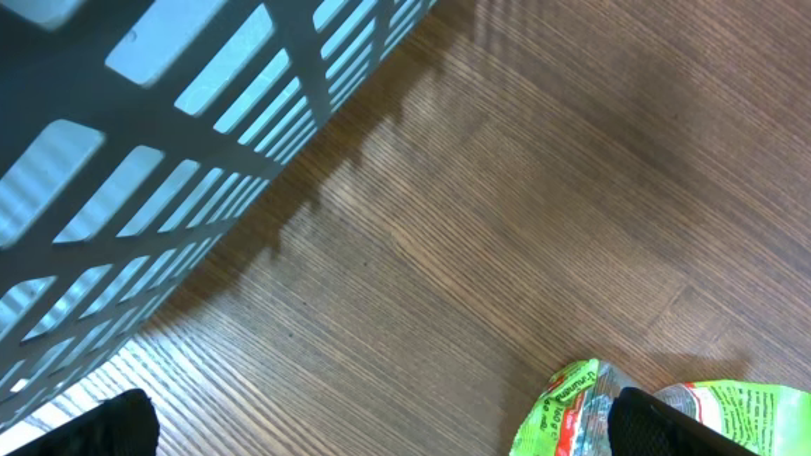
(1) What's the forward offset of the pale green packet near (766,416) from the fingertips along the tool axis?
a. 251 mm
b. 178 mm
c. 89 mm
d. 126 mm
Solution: d
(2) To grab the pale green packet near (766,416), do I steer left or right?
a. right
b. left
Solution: a
